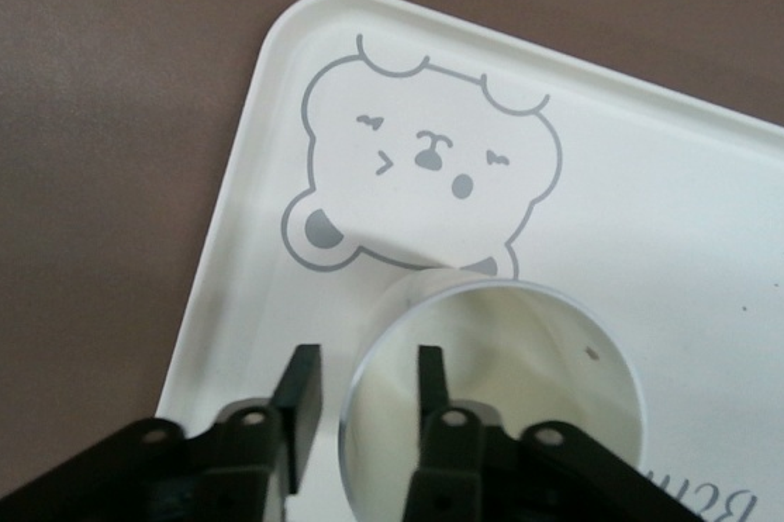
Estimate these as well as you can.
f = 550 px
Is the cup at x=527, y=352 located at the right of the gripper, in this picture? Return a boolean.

True

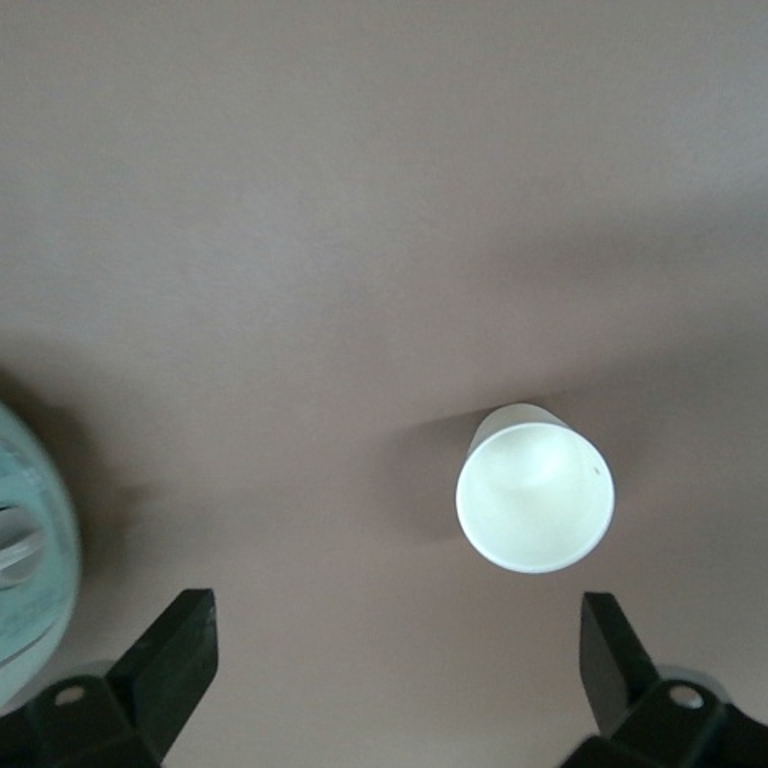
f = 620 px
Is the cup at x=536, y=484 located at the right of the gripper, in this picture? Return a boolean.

True

